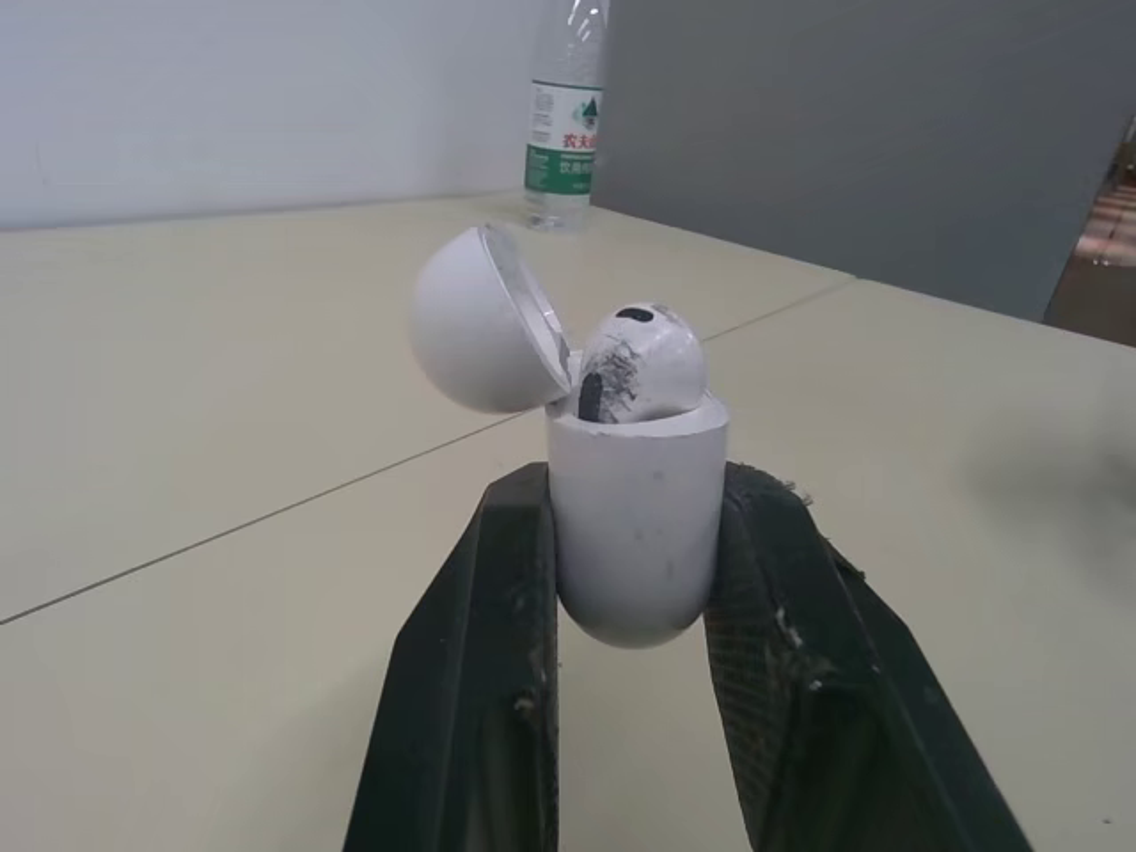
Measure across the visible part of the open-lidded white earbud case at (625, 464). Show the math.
Actual size: about 4.7 cm
Endpoints: (483, 226), (706, 600)
Size in pixels = sqrt((706 - 483)^2 + (600 - 226)^2) = 435 px
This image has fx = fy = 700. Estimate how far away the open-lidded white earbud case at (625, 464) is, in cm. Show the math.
Distance from the camera = focal length * actual size / size in pixels = 700 * 4.7 / 435 = 7.6 cm
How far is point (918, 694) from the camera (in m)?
0.060
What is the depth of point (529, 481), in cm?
8.2
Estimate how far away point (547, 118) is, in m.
0.648
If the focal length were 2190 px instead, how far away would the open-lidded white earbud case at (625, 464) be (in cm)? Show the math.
Distance from the camera = focal length * actual size / size in pixels = 2190 * 4.7 / 435 = 23.7 cm
